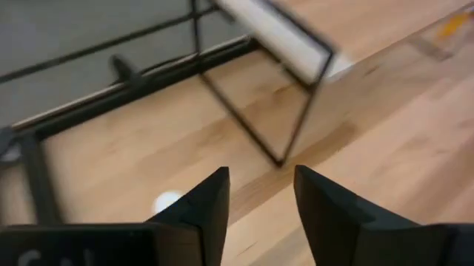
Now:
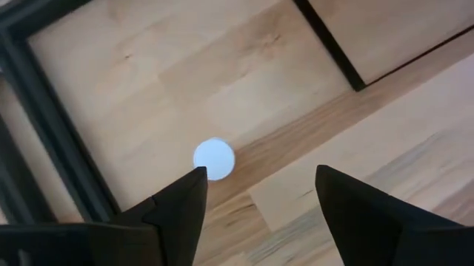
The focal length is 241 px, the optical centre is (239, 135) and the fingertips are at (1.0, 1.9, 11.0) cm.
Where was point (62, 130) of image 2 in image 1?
[52, 200]
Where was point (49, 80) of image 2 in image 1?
[50, 168]
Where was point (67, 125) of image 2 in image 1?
[56, 198]
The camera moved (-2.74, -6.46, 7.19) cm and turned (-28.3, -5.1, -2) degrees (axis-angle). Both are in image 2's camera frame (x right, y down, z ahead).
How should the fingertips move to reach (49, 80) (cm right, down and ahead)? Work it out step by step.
Match in image 1: (50, 168)
Lens distortion: small
With the camera's turn undone = (50, 168) rotated by (28.3, 5.1, 2) degrees = (73, 40)
Parallax in y = 40 − 80 = -40 px
Pixels from centre = 40 − 135 = -95 px
Depth = (focal length × move down − pixels from centre × move ahead) ÷ parallax = (241 × (-6.46) − (-95) × 7.19) ÷ (-40) = (-1556.86 − (-683.05)) ÷ (-40) = -873.81 ÷ (-40) = 21.8 cm
Right of the camera ≈ -17.5 cm
Down from the camera ≈ -5.0 cm
From the fingertips = (right, down, depth) − fingertips = (-17.5, -5.0, 21.8) − (1.0, 1.9, 11.0) = (-18.5, -6.9, 10.8) cm
If I closed now, would that point be between the fingertips? no
